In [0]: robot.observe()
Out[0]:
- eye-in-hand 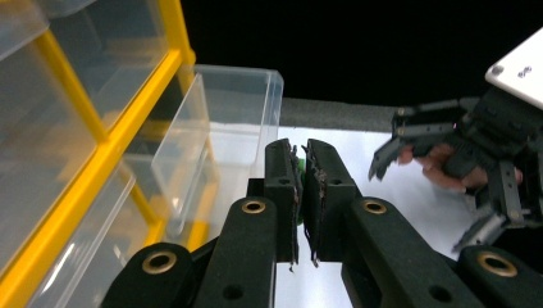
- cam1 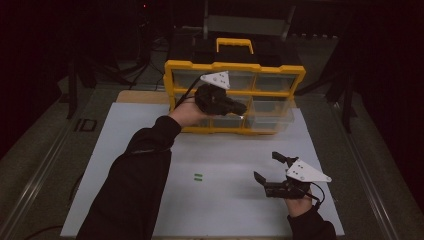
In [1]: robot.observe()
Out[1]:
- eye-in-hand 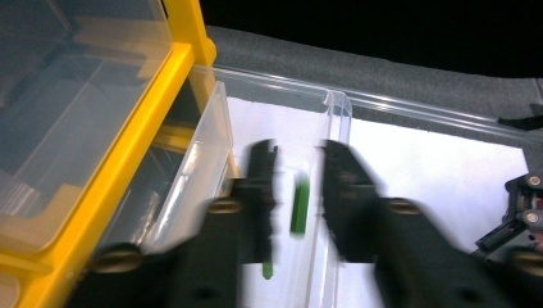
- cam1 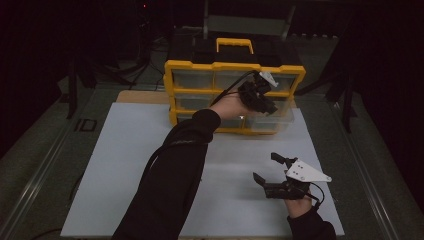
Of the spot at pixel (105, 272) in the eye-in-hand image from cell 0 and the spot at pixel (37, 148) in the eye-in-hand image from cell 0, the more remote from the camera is the spot at pixel (105, 272) in the eye-in-hand image from cell 0.
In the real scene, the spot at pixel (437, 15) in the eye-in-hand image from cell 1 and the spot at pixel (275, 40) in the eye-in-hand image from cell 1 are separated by 662mm, point to point.
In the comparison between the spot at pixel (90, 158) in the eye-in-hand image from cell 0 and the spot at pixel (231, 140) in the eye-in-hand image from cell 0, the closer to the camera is the spot at pixel (90, 158) in the eye-in-hand image from cell 0.
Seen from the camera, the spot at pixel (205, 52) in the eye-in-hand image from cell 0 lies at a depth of 1220mm.
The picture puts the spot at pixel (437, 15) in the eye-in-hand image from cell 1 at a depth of 964mm.
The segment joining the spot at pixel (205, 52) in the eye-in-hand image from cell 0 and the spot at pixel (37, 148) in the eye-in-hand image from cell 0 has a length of 1195mm.
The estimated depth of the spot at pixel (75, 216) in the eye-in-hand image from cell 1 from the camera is 103mm.
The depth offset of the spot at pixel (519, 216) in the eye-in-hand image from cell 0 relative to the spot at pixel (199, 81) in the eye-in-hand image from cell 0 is -59mm.
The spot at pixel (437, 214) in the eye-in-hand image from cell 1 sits 325mm from the camera.
